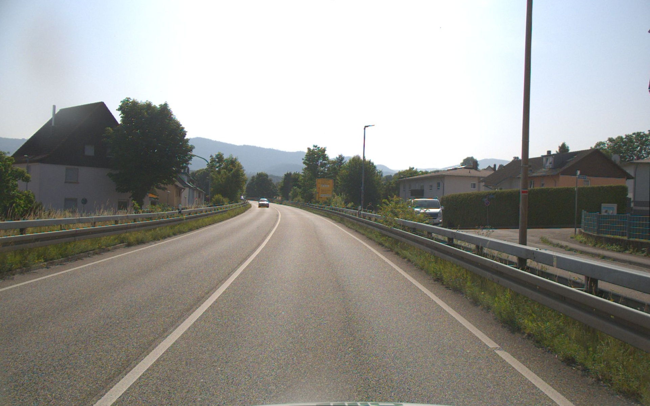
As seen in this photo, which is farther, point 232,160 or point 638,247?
point 232,160

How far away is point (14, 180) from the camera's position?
25114mm

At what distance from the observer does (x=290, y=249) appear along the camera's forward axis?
1644 centimetres

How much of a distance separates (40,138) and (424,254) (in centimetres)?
5920

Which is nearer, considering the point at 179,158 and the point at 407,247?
the point at 407,247

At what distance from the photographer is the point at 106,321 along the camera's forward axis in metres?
6.89

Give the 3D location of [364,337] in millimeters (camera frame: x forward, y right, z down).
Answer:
(6111, 386, 1470)

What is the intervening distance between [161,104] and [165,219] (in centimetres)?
3766

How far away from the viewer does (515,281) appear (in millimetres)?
7291

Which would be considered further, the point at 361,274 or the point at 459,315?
the point at 361,274

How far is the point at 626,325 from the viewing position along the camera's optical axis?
4730 millimetres

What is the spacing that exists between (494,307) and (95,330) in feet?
16.9

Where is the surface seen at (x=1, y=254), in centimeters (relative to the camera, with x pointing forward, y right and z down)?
(1062, -640, 101)

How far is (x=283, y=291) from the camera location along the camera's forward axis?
9061 millimetres

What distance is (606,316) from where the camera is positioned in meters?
5.07

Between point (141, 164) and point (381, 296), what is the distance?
5191cm

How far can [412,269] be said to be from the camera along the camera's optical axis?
12.2m

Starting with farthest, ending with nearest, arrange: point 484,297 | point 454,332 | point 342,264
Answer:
1. point 342,264
2. point 484,297
3. point 454,332

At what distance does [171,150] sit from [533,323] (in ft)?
178

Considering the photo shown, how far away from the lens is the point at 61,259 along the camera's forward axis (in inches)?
510

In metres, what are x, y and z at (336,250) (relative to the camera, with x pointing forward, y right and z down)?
(16.33, 0.18, 1.44)

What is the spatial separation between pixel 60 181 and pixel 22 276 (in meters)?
49.2

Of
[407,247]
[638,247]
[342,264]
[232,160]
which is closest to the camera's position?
[342,264]
